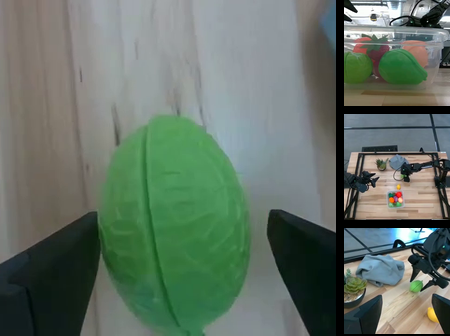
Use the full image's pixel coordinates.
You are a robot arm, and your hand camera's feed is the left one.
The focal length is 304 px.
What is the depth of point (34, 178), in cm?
12.7
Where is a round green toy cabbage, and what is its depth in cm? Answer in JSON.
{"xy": [174, 219], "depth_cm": 8.5}
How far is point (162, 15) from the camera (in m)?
0.130
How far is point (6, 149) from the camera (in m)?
0.128
